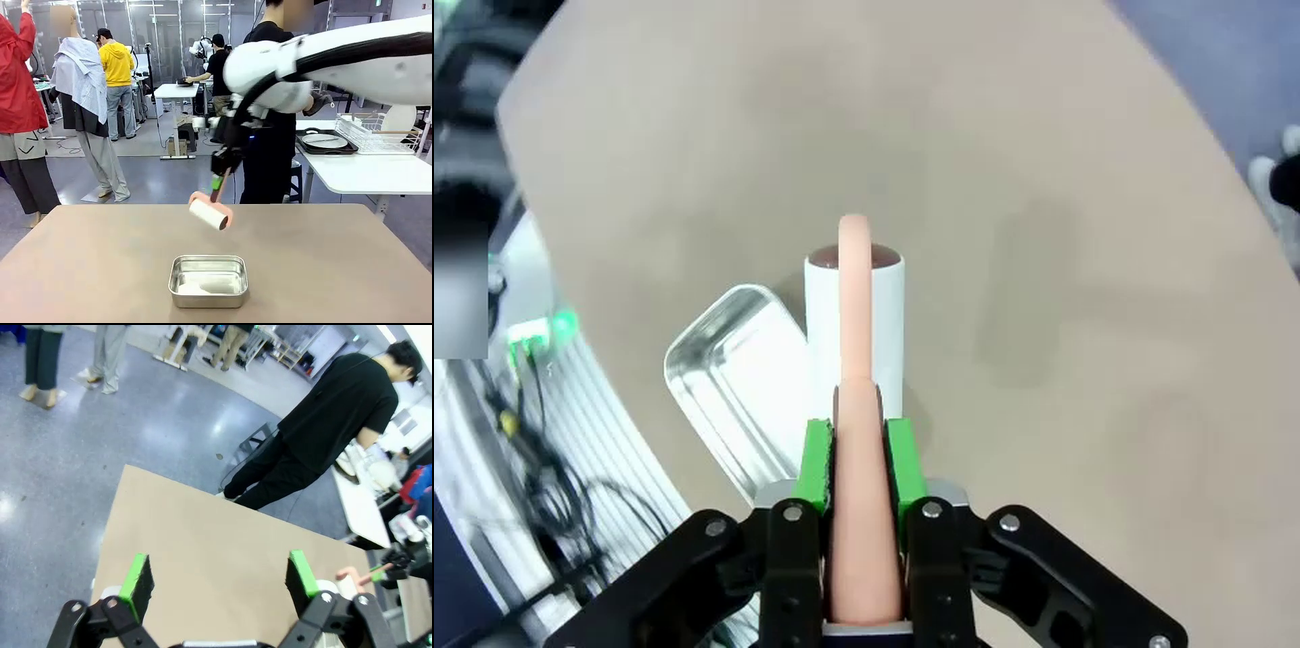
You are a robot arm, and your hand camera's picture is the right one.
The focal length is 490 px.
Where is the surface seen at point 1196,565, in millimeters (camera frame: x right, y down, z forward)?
(296, 210, 337)

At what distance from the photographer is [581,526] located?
719mm

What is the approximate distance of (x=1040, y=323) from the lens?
0.357 meters

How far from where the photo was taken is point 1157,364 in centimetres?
33.5

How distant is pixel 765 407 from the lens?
431mm

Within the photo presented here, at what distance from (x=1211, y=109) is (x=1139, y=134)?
0.952 metres

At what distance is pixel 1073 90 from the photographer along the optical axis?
0.323 metres

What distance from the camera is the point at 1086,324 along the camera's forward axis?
0.348 metres

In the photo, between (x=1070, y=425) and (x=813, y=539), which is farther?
(x=1070, y=425)

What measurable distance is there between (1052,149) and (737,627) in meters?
0.764

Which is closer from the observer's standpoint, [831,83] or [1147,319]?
[1147,319]

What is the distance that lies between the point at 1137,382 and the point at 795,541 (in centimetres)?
33.0

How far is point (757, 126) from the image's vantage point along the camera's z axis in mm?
400

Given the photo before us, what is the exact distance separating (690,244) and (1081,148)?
0.347 metres

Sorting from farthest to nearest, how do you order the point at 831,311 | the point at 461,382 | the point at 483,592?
the point at 461,382, the point at 483,592, the point at 831,311

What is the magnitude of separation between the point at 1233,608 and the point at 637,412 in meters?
0.644

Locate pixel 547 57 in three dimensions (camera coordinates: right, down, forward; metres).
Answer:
(-0.418, -0.361, 0.470)

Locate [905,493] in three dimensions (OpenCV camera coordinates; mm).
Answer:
(9, 40, 118)

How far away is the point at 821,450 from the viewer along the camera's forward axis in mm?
134

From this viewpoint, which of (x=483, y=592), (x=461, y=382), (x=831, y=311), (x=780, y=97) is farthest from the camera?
(x=461, y=382)

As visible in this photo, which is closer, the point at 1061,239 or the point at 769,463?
the point at 1061,239

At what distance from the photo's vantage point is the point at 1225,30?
84.5 centimetres

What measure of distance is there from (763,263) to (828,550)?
33.5 cm
